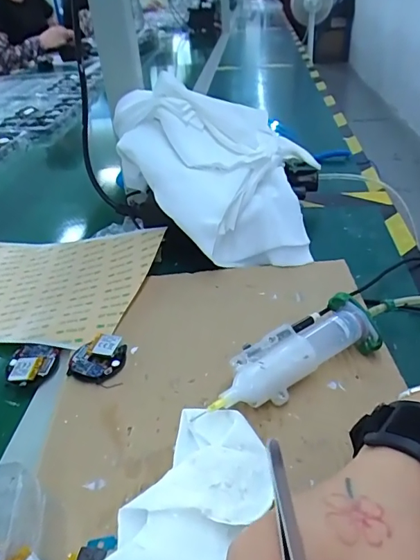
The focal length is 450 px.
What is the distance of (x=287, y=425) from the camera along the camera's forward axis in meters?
0.29

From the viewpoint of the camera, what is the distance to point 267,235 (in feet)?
1.44

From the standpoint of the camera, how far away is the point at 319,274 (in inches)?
16.79

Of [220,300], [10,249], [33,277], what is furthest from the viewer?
[10,249]

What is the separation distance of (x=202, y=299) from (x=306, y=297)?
95 mm

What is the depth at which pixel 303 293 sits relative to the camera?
405 mm

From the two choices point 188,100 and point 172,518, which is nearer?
point 172,518

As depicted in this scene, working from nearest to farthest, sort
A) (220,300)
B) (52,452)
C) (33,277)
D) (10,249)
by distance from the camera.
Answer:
(52,452)
(220,300)
(33,277)
(10,249)

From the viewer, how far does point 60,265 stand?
1.624 feet

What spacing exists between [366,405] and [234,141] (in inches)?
11.97

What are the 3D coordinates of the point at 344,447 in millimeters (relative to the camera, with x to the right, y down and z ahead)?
(84, 105, 281)

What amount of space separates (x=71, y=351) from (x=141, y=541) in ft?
0.57

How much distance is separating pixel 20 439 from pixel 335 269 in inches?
12.02

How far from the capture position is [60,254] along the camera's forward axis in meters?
0.52

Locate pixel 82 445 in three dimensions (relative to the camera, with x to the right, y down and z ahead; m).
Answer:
(-0.083, 0.108, 0.292)

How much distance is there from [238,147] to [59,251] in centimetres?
23.4

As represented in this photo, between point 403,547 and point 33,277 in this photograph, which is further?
point 33,277

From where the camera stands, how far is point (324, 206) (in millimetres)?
578

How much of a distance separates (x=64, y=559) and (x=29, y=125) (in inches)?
38.60

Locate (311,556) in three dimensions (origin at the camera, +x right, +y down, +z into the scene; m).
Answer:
(0.038, 0.103, 0.167)

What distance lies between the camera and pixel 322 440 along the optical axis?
285 mm

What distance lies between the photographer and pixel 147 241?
46.8 centimetres
